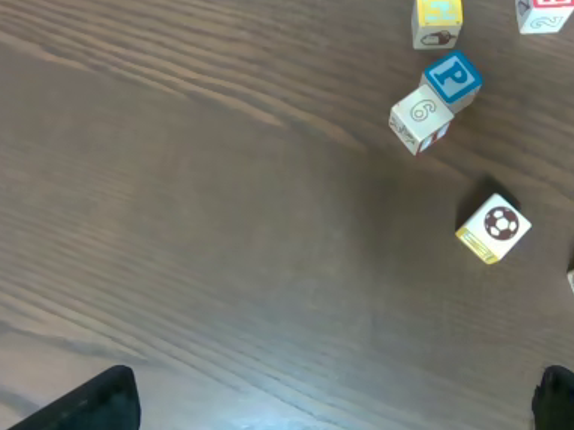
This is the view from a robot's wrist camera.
Input: Tell me whether the shell-sided cube at pixel (497, 227) sits left of the fingers. (Y/N)
Output: N
Input: Give me the in-plane correction for aiming the gripper at the blue-lettered cube at pixel (454, 77). Round it. Use a full sentence.
Output: Lining the jaws up with the blue-lettered cube at pixel (454, 77) requires a translation of 3 inches right and 1 inch up.
Input: Along the gripper's pointing direction, how far is the fingertip plane from the shell-sided cube at pixel (497, 227)? Round it. Use a full sentence.
Output: For the fingertips to be even with the shell-sided cube at pixel (497, 227), the arm must advance 8 inches.
